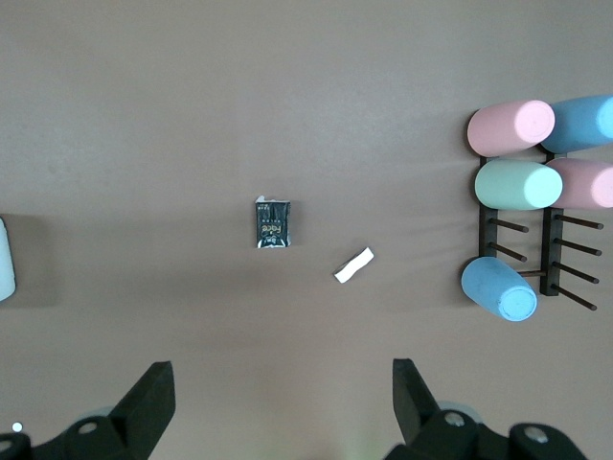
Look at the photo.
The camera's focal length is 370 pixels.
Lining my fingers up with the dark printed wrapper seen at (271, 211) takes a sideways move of 4 centimetres to the left.
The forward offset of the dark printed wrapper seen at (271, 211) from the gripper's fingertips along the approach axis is 42 centimetres.
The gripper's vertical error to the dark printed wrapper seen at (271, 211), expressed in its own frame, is 4 centimetres up.
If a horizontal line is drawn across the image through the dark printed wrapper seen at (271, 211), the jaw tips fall below it.
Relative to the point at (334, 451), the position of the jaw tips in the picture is higher.
